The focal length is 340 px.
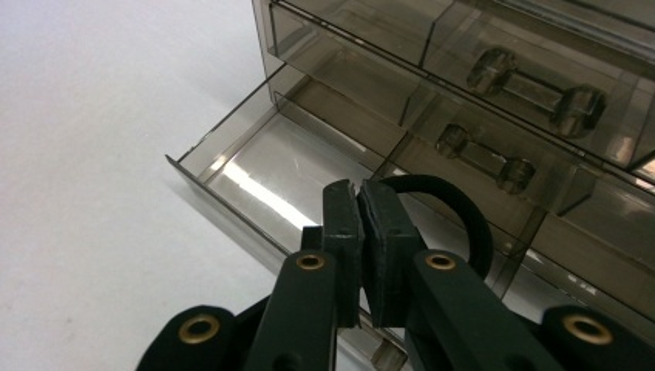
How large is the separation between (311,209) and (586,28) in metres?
0.125

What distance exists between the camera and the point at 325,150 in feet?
0.619

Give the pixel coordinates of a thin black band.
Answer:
[454, 204]

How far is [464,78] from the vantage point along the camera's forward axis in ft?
0.365

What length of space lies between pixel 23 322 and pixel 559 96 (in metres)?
0.220

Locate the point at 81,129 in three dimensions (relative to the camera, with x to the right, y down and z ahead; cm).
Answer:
(-14.5, -3.3, 19.7)

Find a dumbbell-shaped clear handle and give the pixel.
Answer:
(533, 85)

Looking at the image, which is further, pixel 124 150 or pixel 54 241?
pixel 124 150

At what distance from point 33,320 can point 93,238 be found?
0.040 metres

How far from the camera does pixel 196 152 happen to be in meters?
0.160

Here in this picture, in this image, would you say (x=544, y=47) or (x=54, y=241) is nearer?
(x=544, y=47)

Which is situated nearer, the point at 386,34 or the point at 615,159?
the point at 615,159

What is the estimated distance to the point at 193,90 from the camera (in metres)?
0.211

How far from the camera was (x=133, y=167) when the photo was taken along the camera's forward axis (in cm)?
18.3

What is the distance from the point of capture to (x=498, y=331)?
0.050 meters

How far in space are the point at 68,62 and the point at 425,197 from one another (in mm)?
247

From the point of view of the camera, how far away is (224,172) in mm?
181

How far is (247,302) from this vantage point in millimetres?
150

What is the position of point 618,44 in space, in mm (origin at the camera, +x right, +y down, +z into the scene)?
(68, -33, 77)
